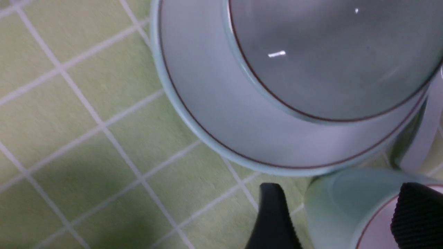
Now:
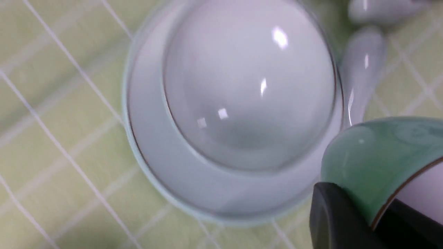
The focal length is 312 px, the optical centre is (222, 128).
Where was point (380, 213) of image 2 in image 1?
on the gripper
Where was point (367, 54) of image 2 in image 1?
out of view
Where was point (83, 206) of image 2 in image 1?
[76, 134]
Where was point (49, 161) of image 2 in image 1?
[24, 64]
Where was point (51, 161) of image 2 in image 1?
[28, 65]
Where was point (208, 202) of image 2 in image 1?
[247, 141]
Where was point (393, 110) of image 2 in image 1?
out of view
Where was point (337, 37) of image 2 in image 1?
out of view
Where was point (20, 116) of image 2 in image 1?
out of view
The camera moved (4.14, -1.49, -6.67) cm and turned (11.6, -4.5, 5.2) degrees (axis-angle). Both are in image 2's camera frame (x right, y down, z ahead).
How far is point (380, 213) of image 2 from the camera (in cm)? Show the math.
Match in image 1: it moves with the camera, so can't triangulate
Depth ≈ 9.2 cm
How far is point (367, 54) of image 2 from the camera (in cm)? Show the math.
Match in image 1: out of view, so can't triangulate
Depth ≈ 28.1 cm
